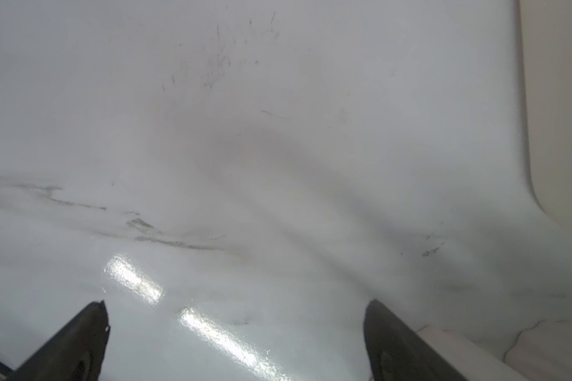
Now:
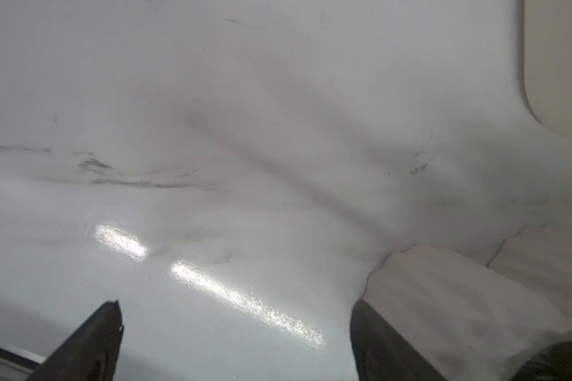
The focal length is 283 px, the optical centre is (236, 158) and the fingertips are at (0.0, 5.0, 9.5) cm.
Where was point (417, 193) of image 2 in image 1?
[429, 275]
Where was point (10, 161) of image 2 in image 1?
[72, 215]
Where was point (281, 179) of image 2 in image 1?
[300, 251]
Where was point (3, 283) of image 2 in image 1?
[48, 322]
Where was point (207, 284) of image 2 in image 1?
[226, 344]
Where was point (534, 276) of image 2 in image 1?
[550, 376]
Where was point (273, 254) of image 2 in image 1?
[289, 321]
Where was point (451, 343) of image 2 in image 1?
out of view
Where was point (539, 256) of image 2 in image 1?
[555, 354]
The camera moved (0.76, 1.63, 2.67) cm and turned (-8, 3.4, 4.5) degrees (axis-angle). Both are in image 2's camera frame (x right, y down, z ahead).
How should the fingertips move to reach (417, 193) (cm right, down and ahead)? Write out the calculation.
Same point in image 1: (429, 275)
Lens distortion: small, but non-square pixels can throw off triangulation
Estimated depth ≈ 19.1 cm
Right of the camera ≈ 12.2 cm
Down from the camera ≈ 2.2 cm
Offset = (right, down, depth) - fingertips = (12.2, 2.2, 19.1) - (0.0, 5.0, 9.5) = (12.2, -2.8, 9.6) cm
Between the fingers? no
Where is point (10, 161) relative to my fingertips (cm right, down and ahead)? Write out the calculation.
Same point in image 1: (72, 215)
Lens distortion: small
Without the rotation = (72, 215) rotated by (8, -3.4, -4.5) degrees = (56, 190)
Shift in x = 56 - 10 = 46 px
Pixels from centre = 56 - 236 = -180 px
Depth = (focal length × move right - pixels from centre × move ahead) / shift = (283 × 0.76 - (-180) × 2.67) / 46 = (215.08 - (-480.6)) / 46 = 695.68 / 46 = 15.1 cm
Right of the camera = (x - centre x) × depth / focal length = (10 - 236) × 15.1 / 283 = -12.1 cm
Down from the camera = (y - centre y) × depth / focal length = (161 - 158) × 15.1 / 283 = 0.2 cm
Offset = (right, down, depth) - fingertips = (-12.1, 0.2, 15.1) - (0.0, 5.0, 9.5) = (-12.1, -4.8, 5.6) cm
Between the fingers? no
